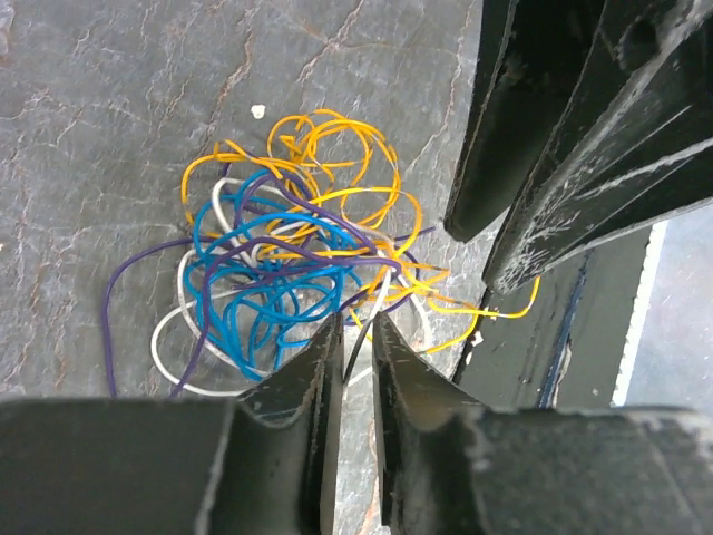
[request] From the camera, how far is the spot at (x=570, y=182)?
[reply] Estimated at 11.3 cm.
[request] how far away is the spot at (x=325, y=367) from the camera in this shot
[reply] The camera is 9.7 cm from the spot at (x=325, y=367).
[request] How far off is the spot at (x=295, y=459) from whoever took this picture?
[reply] 4.9 cm.
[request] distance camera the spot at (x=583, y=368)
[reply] I'd say 26.5 cm.
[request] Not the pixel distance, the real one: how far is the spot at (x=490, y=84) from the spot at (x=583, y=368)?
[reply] They're about 20.3 cm apart.
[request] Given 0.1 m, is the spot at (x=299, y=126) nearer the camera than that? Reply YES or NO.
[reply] NO
